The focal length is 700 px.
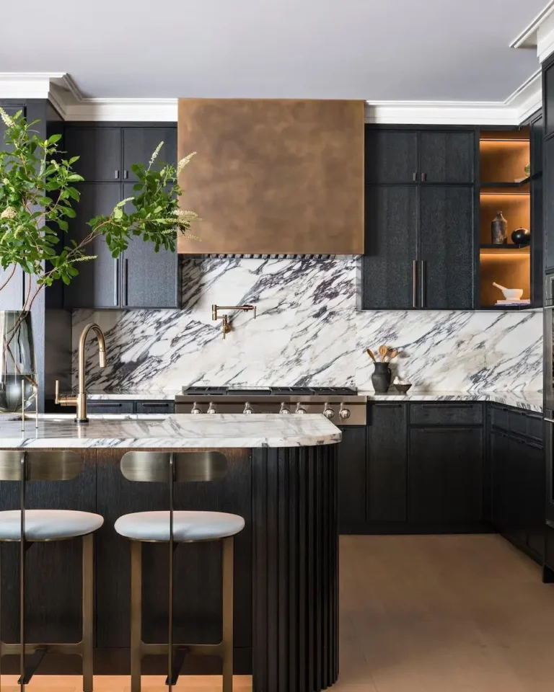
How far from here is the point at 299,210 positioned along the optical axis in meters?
4.75

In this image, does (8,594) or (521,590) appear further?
(521,590)

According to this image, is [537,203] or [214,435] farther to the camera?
[537,203]

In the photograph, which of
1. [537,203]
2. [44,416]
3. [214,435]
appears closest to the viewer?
[214,435]

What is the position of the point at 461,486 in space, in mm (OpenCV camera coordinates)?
(1208, 920, 4605)

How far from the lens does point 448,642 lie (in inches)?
116

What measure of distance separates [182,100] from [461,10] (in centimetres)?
198

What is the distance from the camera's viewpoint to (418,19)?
359 centimetres

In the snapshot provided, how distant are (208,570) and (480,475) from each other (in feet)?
8.47

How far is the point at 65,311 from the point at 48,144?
277 cm

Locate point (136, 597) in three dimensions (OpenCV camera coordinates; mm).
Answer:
(-469, 843, 2350)

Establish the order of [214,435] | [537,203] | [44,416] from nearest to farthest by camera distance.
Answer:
[214,435], [44,416], [537,203]

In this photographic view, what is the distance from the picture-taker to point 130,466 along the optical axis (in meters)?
2.12

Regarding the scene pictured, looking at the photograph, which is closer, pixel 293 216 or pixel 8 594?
pixel 8 594

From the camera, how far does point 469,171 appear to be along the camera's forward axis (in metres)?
4.88

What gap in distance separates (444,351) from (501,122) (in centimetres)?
165

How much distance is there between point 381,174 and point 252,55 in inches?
51.3

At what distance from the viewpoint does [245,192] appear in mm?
4738

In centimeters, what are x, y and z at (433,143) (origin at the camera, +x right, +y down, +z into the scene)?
(109, -140, 487)

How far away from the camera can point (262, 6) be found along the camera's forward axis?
343 centimetres

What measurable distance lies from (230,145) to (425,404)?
2163 millimetres

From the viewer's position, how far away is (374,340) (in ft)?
16.9

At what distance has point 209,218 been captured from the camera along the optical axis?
4.73 meters
